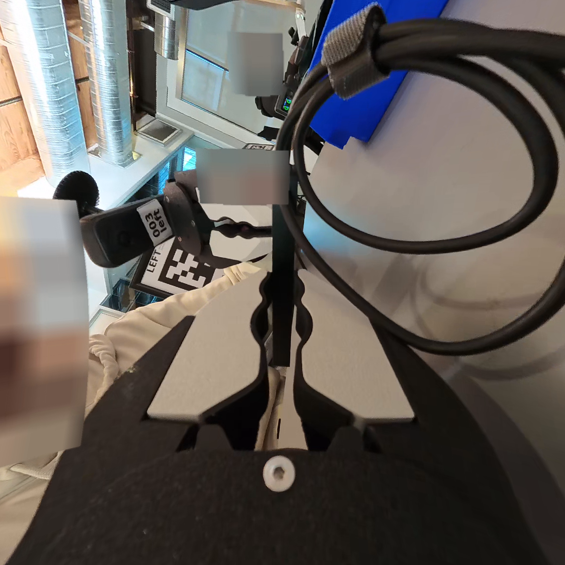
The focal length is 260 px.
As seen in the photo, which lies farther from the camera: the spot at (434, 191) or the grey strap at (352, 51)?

The spot at (434, 191).

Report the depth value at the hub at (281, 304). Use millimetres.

Around 131 mm.

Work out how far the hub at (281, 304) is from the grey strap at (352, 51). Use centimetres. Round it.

Around 10 cm.

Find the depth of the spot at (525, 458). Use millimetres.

Around 80 mm.

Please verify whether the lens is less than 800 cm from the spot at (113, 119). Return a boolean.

True

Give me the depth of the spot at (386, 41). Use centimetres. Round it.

Around 7 cm.

